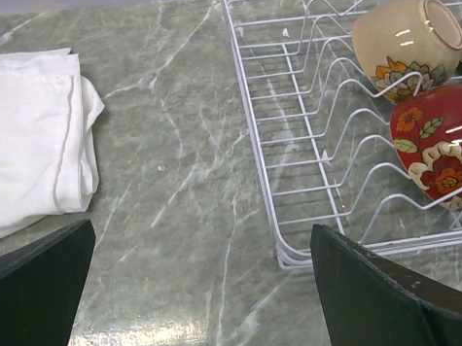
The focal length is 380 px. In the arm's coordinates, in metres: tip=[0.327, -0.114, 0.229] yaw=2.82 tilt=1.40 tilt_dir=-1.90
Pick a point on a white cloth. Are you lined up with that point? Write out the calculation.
White cloth: at (0, 150)
Going straight down, the gripper lands at: (206, 325)
Gap right in the picture ≈ -0.211 m
Gap up in the picture ≈ 0.158 m
Picture right, in the arm's axes = (cos(yaw), sin(yaw)) = (cos(2.82), sin(2.82)) = (-0.949, 0.316)
Picture up, in the arm's axes = (-sin(yaw), cos(yaw)) = (-0.316, -0.949)
Move = gap right * picture right + gap up * picture up = -0.211 * (-0.949, 0.316) + 0.158 * (-0.316, -0.949) = (0.150, -0.217) m
Goal = tip + move = (0.327, -0.114) + (0.150, -0.217) = (0.477, -0.331) m
Distance to move = sqrt(0.150^2 + (-0.217)^2) = 0.264 m
Lined up (within 0.02 m)? 0.264 >= 0.02, so no
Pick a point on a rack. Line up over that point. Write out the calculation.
Rack: at (329, 166)
Going straight down, the gripper lands at: (206, 325)
Gap right in the picture ≈ 0.128 m
Gap up in the picture ≈ 0.164 m
Picture right, in the arm's axes = (cos(yaw), sin(yaw)) = (cos(2.82), sin(2.82)) = (-0.949, 0.316)
Picture up, in the arm's axes = (-sin(yaw), cos(yaw)) = (-0.316, -0.949)
Move = gap right * picture right + gap up * picture up = 0.128 * (-0.949, 0.316) + 0.164 * (-0.316, -0.949) = (-0.173, -0.115) m
Goal = tip + move = (0.327, -0.114) + (-0.173, -0.115) = (0.154, -0.229) m
Distance to move = sqrt((-0.173)^2 + (-0.115)^2) = 0.208 m
Lined up before the move (within 0.02 m)? 0.208 >= 0.02, so no
